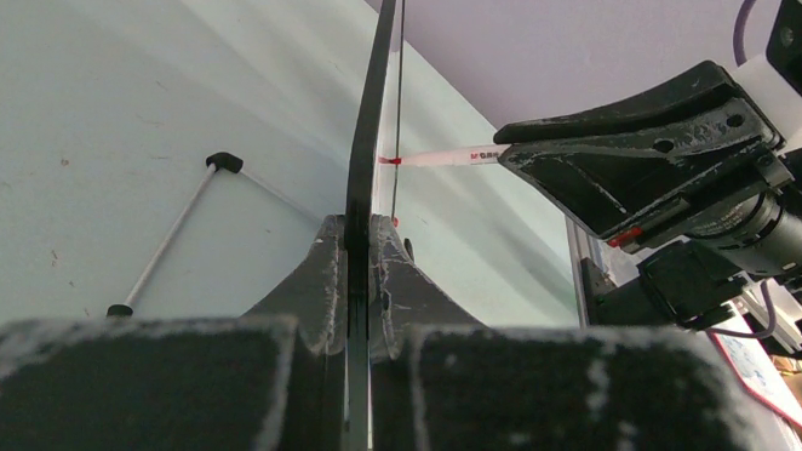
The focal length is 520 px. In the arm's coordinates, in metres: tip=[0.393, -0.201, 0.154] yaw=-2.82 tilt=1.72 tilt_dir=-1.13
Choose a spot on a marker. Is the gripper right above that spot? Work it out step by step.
Marker: pixel (480, 154)
Where the gripper would land: (147, 421)
Gap right in the picture ≈ 0.093 m
Gap up in the picture ≈ 0.123 m
Picture right, in the arm's axes = (cos(yaw), sin(yaw)) = (cos(-2.82), sin(-2.82)) = (-0.949, -0.316)
Picture up, in the arm's axes = (-sin(yaw), cos(yaw)) = (0.316, -0.949)
Move = gap right × picture right + gap up × picture up = 0.093 × (-0.949, -0.316) + 0.123 × (0.316, -0.949) = (-0.049, -0.146) m
New position = tip + move = (0.393, -0.201) + (-0.049, -0.146) = (0.344, -0.347) m
Length of the move = √((-0.049)² + (-0.146)²) = 0.154 m
Lined up (within 0.02 m)? 0.154 ≥ 0.02, so no
